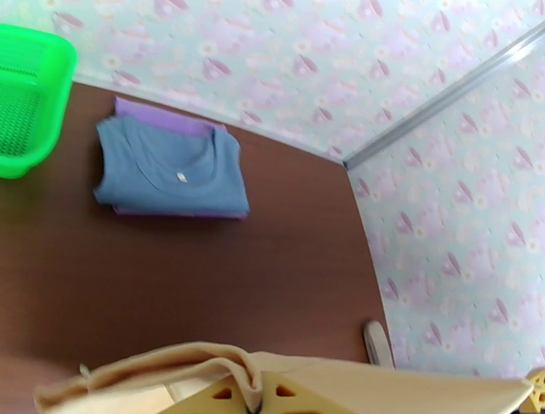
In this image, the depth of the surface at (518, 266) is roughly 649 mm.
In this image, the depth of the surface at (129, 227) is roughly 489 mm.
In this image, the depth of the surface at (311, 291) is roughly 689 mm.
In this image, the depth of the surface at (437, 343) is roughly 771 mm.
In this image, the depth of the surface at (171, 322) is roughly 468 mm.
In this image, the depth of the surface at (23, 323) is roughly 321 mm.
